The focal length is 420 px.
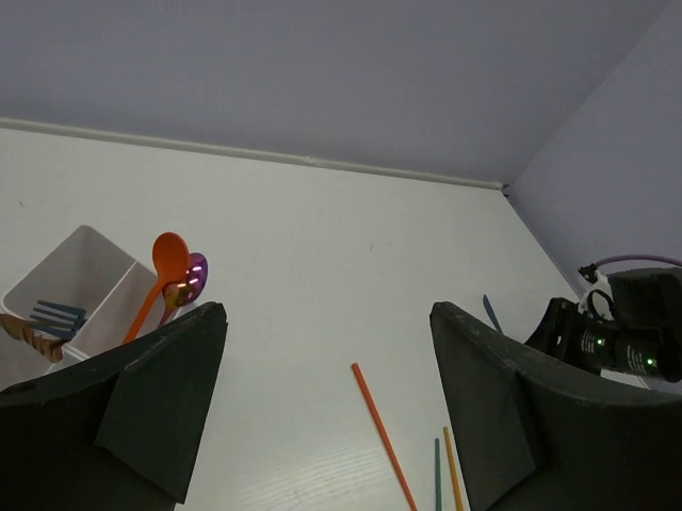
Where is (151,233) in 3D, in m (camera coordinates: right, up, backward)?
(-0.241, 0.035, -0.520)

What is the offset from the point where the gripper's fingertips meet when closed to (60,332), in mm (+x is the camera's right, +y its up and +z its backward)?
(-184, -31, -126)

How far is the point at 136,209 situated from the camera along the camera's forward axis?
536 mm

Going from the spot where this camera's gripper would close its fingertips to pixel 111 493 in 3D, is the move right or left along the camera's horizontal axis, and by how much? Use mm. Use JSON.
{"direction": "left", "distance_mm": 38}

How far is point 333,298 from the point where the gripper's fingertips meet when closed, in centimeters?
42.5

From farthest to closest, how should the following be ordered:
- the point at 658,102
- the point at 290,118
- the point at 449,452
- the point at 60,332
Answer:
the point at 658,102
the point at 290,118
the point at 449,452
the point at 60,332

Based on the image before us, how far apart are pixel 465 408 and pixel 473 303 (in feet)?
1.989

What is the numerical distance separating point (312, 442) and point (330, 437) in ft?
0.073

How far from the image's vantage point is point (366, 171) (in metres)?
0.842

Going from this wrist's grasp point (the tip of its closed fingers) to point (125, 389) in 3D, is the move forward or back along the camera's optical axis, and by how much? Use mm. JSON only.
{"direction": "back", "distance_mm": 68}

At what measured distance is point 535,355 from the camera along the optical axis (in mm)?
93

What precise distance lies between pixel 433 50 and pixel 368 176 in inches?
9.57

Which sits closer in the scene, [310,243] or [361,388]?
[361,388]

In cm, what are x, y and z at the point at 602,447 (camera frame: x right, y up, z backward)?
(3.4, -2.4, -5.4)

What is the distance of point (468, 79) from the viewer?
2.502 ft

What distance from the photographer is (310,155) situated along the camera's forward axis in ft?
2.623

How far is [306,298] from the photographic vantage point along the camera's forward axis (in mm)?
553

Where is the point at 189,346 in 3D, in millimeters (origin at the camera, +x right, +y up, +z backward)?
(-42, -23, -114)

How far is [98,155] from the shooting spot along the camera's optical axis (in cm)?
56.8

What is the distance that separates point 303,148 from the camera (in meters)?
0.781

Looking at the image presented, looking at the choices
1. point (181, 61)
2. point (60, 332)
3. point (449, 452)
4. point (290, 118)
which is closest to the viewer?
point (60, 332)

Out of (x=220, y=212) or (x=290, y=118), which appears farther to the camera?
(x=290, y=118)

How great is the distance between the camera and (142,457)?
88mm

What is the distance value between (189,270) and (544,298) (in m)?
0.661

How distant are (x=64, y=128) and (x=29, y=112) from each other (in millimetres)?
47

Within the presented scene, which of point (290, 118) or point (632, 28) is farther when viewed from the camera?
point (632, 28)

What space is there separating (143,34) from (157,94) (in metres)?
0.088
